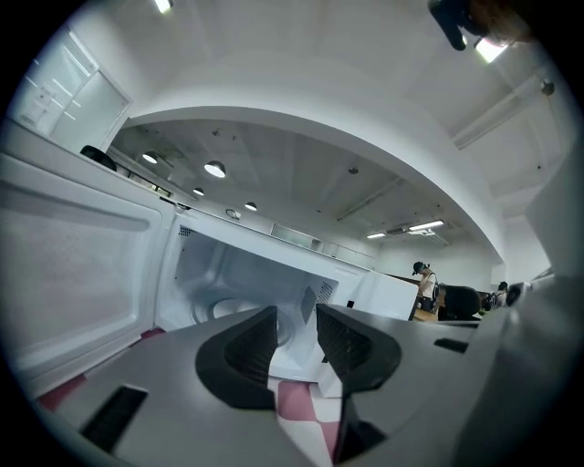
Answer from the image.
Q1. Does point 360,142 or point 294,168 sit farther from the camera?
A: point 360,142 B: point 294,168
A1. B

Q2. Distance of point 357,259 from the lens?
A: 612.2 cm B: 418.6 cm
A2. A

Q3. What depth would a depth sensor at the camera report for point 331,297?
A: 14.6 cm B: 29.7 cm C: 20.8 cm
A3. C

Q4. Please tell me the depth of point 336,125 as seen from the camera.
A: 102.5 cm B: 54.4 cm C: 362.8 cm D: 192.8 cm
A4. A

